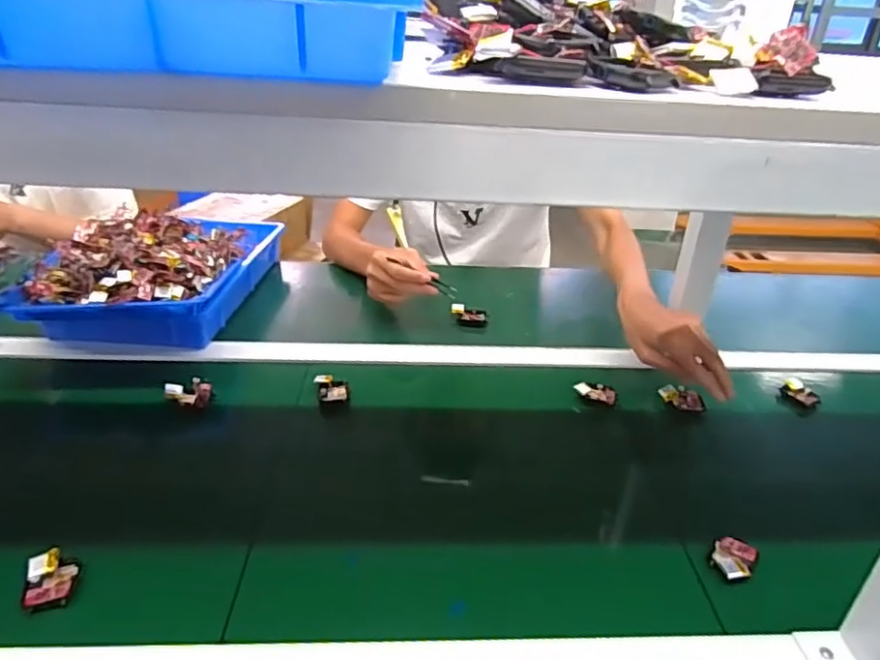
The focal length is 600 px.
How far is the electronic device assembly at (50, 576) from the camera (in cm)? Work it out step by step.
Opposite edges: (51, 548), (50, 609)
Actual size: about 5.1 cm
Size in the image = sqrt((51 - 50)^2 + (609 - 548)^2) = 61 px
Distance = focal length * actual size / size in the image = 600 * 5.1 / 61 = 50.2 cm
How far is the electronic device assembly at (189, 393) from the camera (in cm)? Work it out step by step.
Opposite edges: (163, 389), (213, 395)
Actual size: about 6.1 cm
Size in the image = sqrt((213 - 163)^2 + (395 - 389)^2) = 50 px
Distance = focal length * actual size / size in the image = 600 * 6.1 / 50 = 73.2 cm
